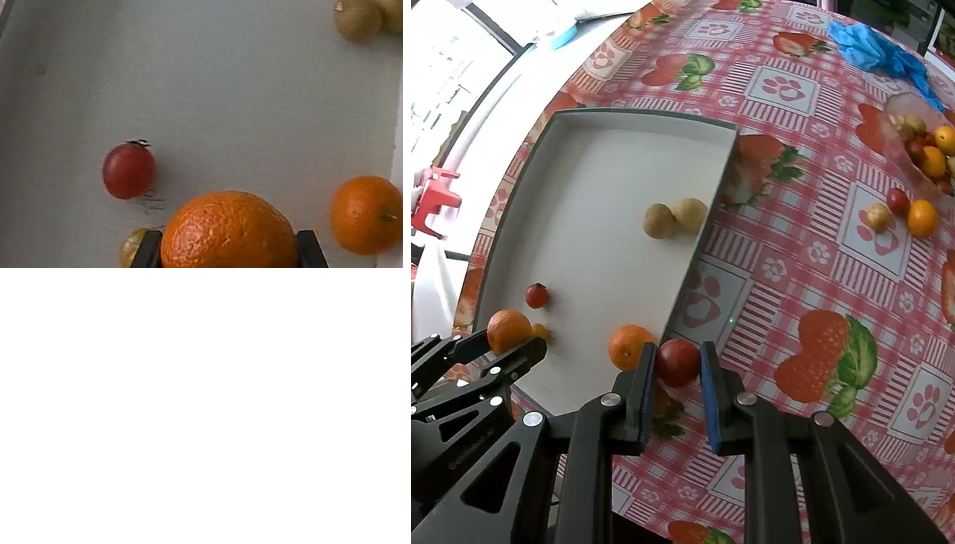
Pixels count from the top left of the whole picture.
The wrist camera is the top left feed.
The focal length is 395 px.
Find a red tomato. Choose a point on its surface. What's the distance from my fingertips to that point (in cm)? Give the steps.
Where the fingertips would meet: pixel (229, 242), depth ≈ 13.1 cm
Red tomato: pixel (129, 170), depth ≈ 16.7 cm
Ahead = object depth - fingertip depth = 16.7 - 13.1 = 3.6 cm
Right of the fingertips ≈ -4.4 cm
Down from the fingertips ≈ -2.1 cm
Total distance = √(ahead² + right² + down²) = √(3.6² + (-4.4)² + (-2.1)²) = 6.1 cm
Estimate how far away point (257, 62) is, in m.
0.203
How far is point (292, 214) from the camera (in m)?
0.193
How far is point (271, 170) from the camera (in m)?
0.195
